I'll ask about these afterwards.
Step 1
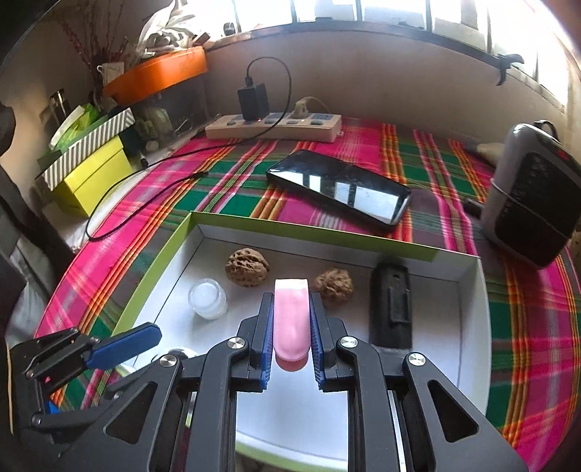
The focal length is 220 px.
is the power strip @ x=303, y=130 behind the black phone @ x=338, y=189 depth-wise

yes

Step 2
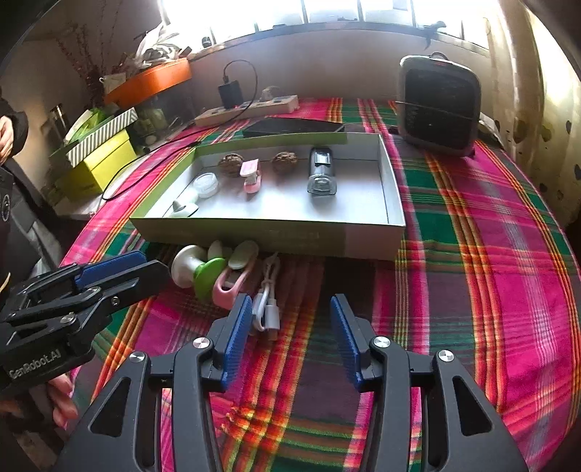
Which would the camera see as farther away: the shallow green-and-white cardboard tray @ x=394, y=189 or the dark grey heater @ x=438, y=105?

The dark grey heater is farther.

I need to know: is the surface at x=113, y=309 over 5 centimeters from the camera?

yes

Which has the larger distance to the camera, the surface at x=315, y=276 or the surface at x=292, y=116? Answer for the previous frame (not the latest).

The surface at x=292, y=116 is farther.

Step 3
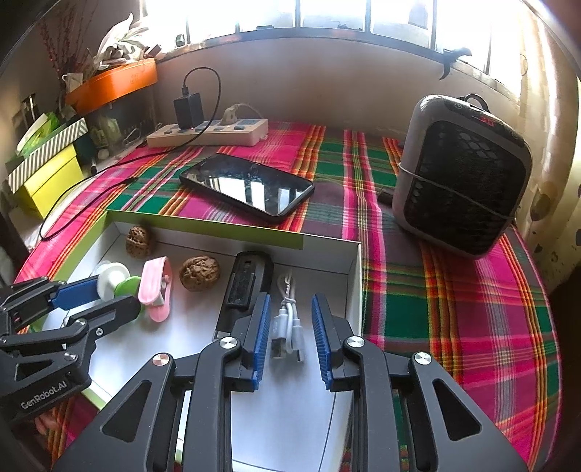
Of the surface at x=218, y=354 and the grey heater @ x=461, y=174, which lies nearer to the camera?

The surface at x=218, y=354 is closer to the camera.

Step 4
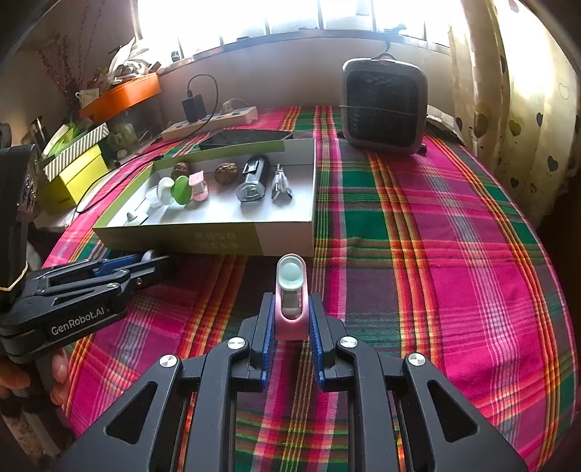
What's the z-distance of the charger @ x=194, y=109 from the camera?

Around 43.3 centimeters.

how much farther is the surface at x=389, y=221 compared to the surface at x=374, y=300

Roughly 4.6 centimeters.

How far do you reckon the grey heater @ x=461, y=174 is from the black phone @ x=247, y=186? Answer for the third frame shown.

roughly 20.1 centimeters

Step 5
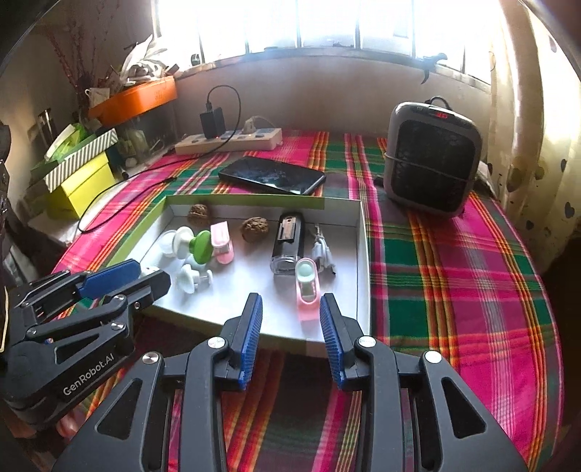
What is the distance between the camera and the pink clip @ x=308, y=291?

The pink clip @ x=308, y=291 sits about 16.2 centimeters away.

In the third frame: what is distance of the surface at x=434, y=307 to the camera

I'd estimate 14.1 centimeters.

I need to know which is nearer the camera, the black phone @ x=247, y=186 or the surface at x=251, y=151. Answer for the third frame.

the black phone @ x=247, y=186

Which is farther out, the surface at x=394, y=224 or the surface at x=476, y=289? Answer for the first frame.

The surface at x=394, y=224 is further away.

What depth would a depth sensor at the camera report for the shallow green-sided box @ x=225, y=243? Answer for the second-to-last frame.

Around 16.4 centimeters.

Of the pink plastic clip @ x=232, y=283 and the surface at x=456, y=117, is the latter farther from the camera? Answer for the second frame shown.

yes

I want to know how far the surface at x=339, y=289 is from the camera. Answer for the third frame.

Maybe 15.3 centimeters.

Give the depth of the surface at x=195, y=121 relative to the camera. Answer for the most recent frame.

Looks like 55.4 centimeters.

